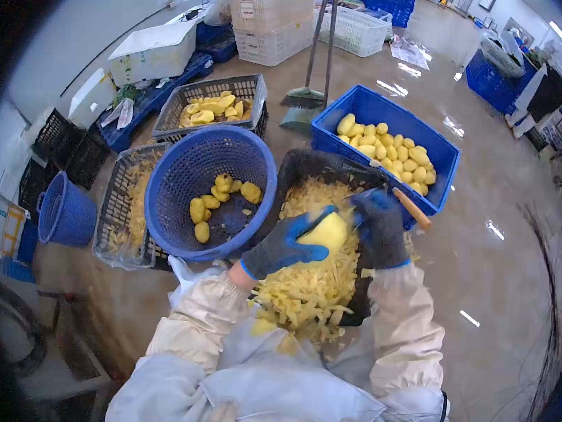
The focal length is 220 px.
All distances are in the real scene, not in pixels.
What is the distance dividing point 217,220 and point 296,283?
0.53 metres

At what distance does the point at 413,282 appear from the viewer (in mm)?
283

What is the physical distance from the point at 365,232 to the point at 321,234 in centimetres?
7.5

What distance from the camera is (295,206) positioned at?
789mm

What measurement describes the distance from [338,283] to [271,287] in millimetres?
234

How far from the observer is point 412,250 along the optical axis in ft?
2.86

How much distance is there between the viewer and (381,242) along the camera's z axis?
0.31m

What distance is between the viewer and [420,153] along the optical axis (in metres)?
0.88

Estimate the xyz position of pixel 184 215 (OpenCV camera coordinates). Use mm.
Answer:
(-408, 14, 850)

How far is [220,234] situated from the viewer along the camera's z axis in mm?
913

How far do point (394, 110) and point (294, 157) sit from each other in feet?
2.00

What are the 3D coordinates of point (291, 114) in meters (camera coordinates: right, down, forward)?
(0.049, -0.554, 1.153)

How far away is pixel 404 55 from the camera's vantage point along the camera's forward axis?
4.789ft

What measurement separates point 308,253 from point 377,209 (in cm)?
13.3

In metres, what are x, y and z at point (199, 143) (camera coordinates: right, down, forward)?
(-0.303, -0.247, 0.732)

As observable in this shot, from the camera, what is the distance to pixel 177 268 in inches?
17.77

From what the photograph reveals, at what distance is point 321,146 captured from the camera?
816 mm

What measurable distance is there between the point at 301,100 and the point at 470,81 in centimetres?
205.5
